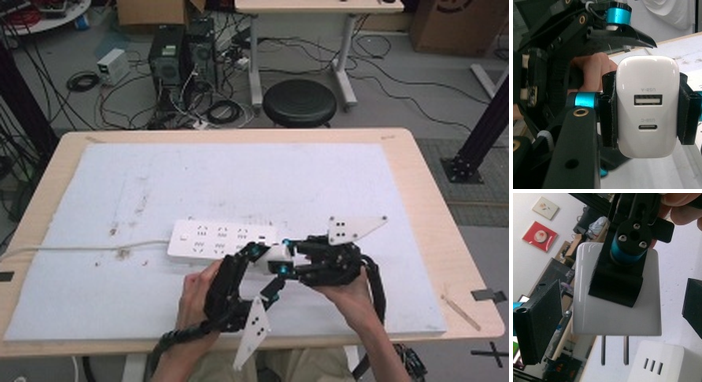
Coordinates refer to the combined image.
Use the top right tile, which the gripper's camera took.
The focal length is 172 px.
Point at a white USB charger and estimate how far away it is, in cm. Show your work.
Pixel: (648, 106)
Edge pixels: (648, 56), (648, 157)
Size in pixels = 157 − 56 = 101 px
Actual size ≈ 5.8 cm
Distance from the camera = focal length × actual size ÷ size in pixels = 172 × 5.8 ÷ 101 = 9.9 cm
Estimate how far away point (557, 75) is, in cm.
14.5
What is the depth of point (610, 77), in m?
0.103
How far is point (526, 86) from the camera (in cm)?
14.4
